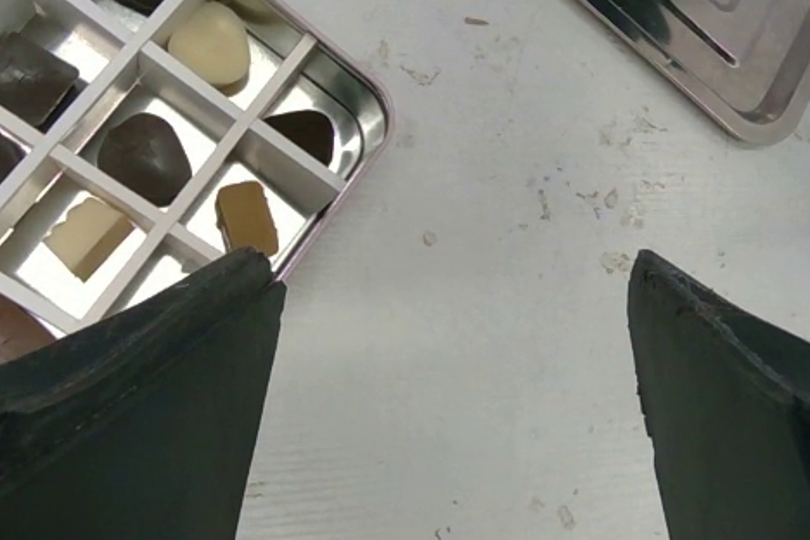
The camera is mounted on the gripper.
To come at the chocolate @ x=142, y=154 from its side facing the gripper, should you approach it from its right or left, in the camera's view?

right

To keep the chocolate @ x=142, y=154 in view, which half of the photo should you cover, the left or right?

right

